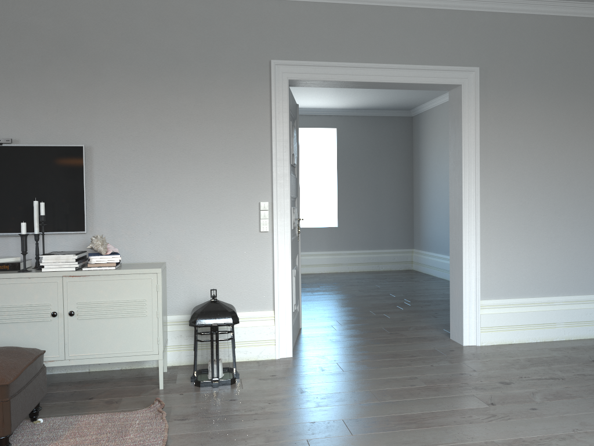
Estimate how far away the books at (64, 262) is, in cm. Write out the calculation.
Opposite edges: (40, 263), (87, 260)
True span ~ 30.0 cm
Span in the image = sqrt((87 - 40)**2 + (263 - 260)**2) = 47 px
Focal length ~ 510 px
Distance = focal length * true span / span in the image = 510 * 30.0 / 47 = 325.5 cm
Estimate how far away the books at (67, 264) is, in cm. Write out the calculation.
Opposite edges: (43, 266), (87, 262)
True span ~ 27.6 cm
Span in the image = sqrt((87 - 43)**2 + (266 - 262)**2) = 44 px
Distance = focal length * true span / span in the image = 510 * 27.6 / 44 = 319.9 cm
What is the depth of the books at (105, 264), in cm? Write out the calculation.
Opposite edges: (87, 264), (119, 263)
True span ~ 21.0 cm
Span in the image = sqrt((119 - 87)**2 + (264 - 263)**2) = 32 px
Distance = focal length * true span / span in the image = 510 * 21.0 / 32 = 334.7 cm
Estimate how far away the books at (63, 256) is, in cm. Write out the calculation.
Opposite edges: (39, 257), (87, 254)
True span ~ 30.2 cm
Span in the image = sqrt((87 - 39)**2 + (257 - 254)**2) = 48 px
Distance = focal length * true span / span in the image = 510 * 30.2 / 48 = 320.9 cm
